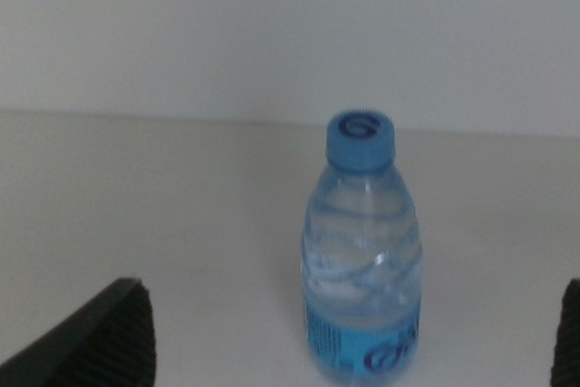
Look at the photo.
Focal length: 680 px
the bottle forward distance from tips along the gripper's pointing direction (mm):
186
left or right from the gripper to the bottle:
right
